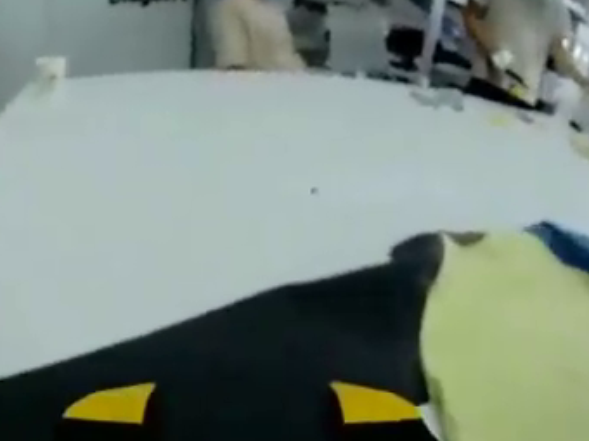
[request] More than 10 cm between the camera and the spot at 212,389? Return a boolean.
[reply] true
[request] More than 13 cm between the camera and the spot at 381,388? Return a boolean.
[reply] true
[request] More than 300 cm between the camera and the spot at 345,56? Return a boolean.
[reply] false
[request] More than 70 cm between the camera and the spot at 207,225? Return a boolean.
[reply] false
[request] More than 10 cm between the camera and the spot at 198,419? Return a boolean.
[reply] true
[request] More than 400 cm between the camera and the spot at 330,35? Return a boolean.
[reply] false
